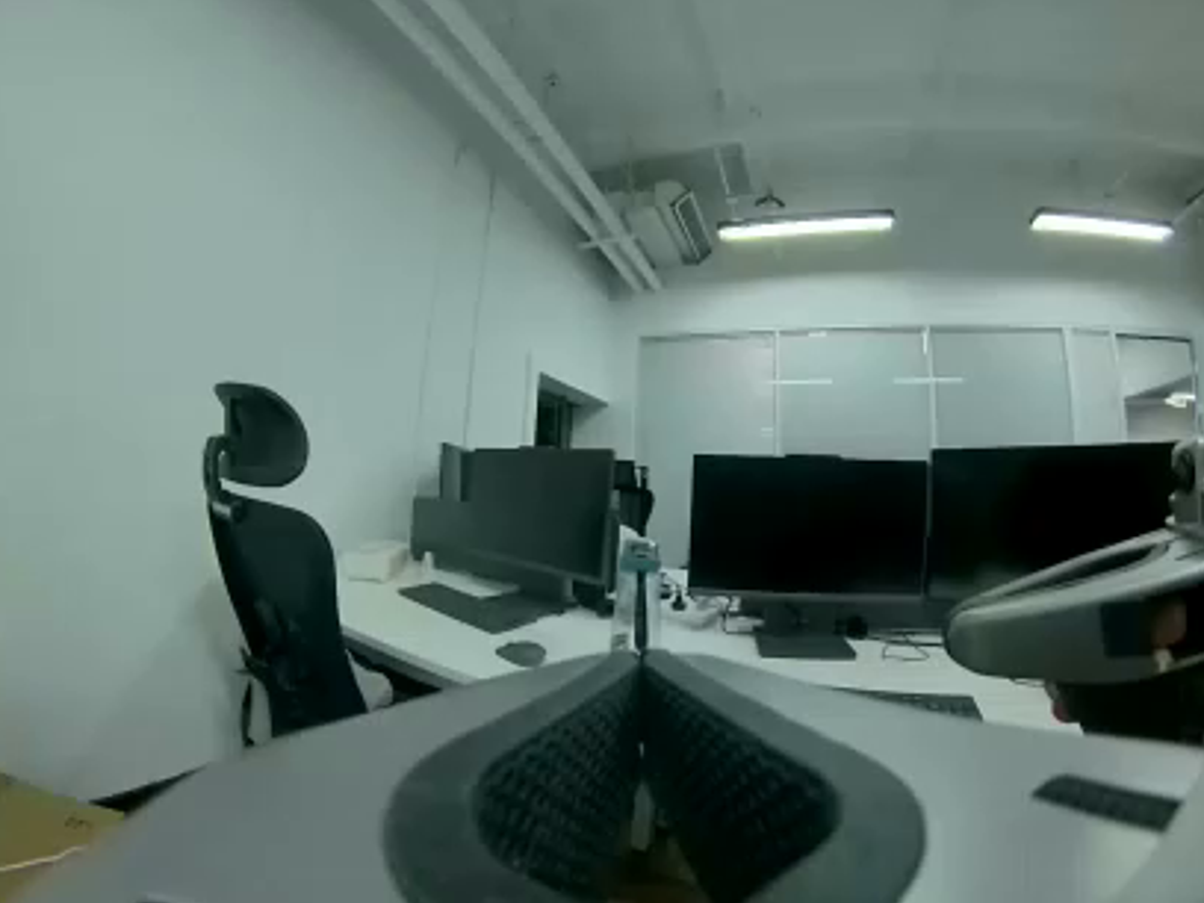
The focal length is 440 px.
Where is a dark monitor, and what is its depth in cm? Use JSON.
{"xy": [786, 529], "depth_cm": 96.6}
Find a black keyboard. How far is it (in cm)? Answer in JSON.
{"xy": [491, 612], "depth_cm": 105.4}
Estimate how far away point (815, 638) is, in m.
0.964
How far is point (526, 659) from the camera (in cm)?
78.9
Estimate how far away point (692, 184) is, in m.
3.562
